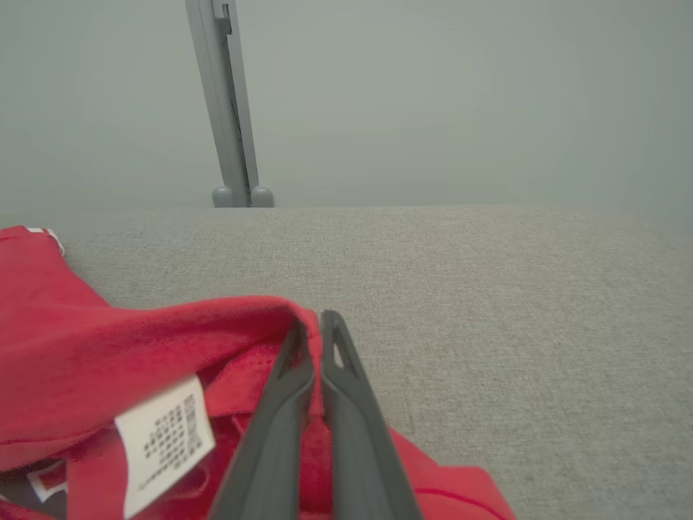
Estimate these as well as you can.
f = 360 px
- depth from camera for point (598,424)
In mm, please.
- roughly 168 millimeters
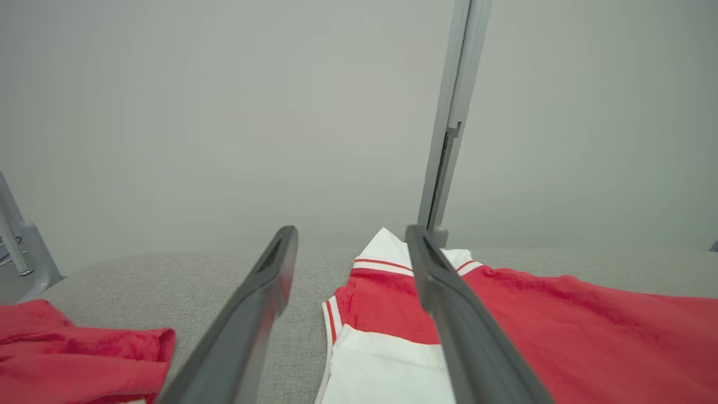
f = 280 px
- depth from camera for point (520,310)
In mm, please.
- roughly 257 millimeters
